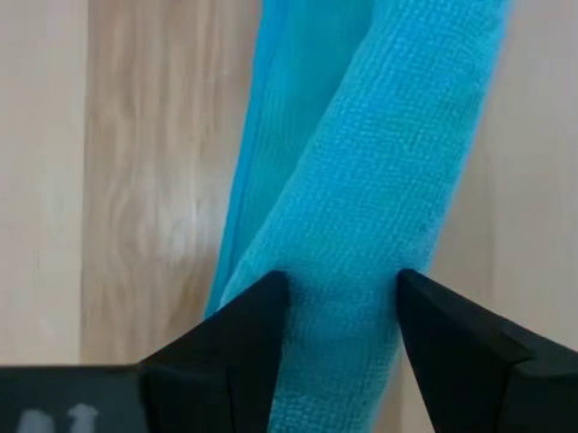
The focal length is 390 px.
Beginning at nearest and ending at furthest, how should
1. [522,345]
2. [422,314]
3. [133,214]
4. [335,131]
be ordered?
1. [522,345]
2. [422,314]
3. [335,131]
4. [133,214]

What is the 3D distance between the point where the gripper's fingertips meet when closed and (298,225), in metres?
0.021

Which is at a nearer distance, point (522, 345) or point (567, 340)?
point (522, 345)

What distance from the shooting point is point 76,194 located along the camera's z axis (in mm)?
132

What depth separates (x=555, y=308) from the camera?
0.118 meters

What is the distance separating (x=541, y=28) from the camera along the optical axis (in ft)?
0.393

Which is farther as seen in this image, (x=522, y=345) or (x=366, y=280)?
(x=366, y=280)

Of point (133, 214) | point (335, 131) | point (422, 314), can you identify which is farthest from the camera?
point (133, 214)

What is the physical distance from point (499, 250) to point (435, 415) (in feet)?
0.202

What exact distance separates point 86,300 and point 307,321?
76mm

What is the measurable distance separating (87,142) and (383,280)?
0.346 ft

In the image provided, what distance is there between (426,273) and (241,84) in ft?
0.279

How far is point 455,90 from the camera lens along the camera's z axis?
0.105 meters

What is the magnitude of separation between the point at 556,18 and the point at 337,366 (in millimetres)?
126

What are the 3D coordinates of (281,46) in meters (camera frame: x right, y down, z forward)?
(-0.002, -0.053, 0.122)

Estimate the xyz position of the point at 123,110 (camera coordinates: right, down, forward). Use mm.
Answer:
(-55, -35, 131)

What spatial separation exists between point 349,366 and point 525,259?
65mm

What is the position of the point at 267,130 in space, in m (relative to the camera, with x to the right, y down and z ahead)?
(-0.007, -0.027, 0.124)

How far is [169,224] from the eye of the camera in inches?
5.07

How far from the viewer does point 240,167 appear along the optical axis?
4.99 inches

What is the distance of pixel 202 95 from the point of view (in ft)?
0.421

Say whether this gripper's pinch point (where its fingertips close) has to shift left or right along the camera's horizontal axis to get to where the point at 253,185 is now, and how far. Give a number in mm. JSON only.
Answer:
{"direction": "left", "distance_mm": 25}

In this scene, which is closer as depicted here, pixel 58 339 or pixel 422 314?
pixel 422 314

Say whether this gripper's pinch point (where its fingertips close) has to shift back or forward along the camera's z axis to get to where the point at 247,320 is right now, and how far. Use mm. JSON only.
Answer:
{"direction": "back", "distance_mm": 35}

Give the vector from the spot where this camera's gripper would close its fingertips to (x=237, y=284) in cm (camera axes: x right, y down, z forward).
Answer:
(-2.8, -0.1, 0.3)

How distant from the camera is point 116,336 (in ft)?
0.426

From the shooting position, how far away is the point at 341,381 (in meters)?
0.108
